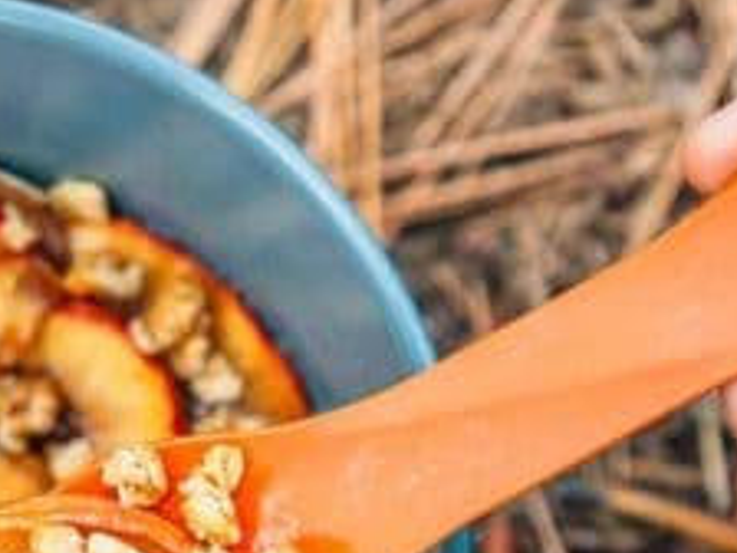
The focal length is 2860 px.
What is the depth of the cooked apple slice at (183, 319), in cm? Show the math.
Endpoints: (79, 214), (272, 423)
Physical span ≈ 4.3 cm
Apparent span = sqrt((272 - 79)^2 + (423 - 214)^2) = 284 px
Depth = focal length * physical span / apparent span = 2860 * 4.3 / 284 = 43.3 cm
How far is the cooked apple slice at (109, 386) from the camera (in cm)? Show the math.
Endpoints: (61, 300), (152, 444)
Physical span ≈ 2.5 cm
Apparent span = sqrt((152 - 61)^2 + (444 - 300)^2) = 170 px
Depth = focal length * physical span / apparent span = 2860 * 2.5 / 170 = 42.1 cm
